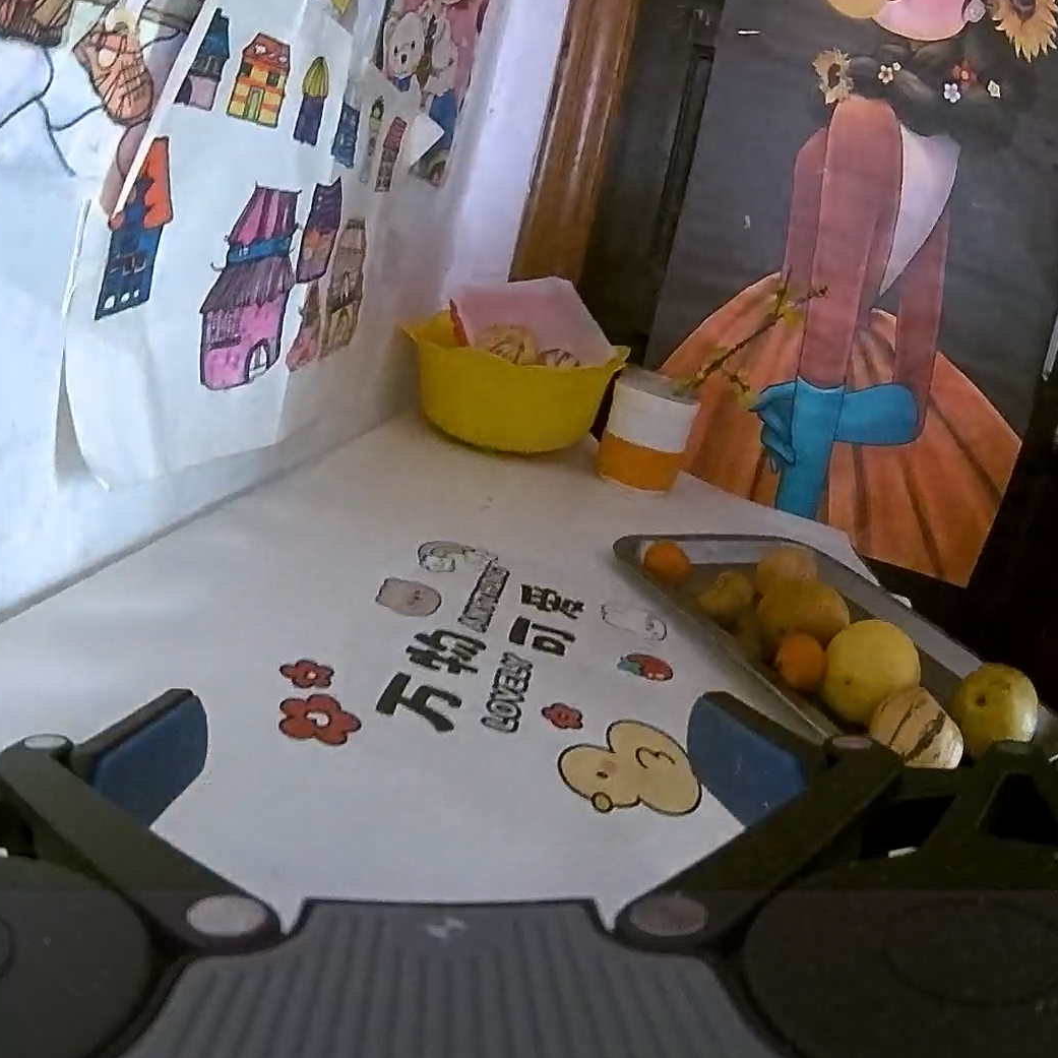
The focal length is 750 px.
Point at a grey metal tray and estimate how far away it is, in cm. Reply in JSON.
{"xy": [727, 638], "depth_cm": 39.4}
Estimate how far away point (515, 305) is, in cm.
68.2
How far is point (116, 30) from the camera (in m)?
0.225
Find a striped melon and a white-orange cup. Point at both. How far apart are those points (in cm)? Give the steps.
Striped melon: at (917, 725), depth ~ 27.8 cm
White-orange cup: at (645, 435), depth ~ 66.2 cm
Offset in the image plane ~ 16.7 cm
Depth offset = 66.2 - 27.8 = 38.4 cm
Distance = sqrt(offset in the image plane**2 + depth offset**2) = sqrt(16.7**2 + 38.4**2) = 41.9 cm
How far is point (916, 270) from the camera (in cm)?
85.7
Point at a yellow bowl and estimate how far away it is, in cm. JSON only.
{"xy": [508, 399], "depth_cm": 64.4}
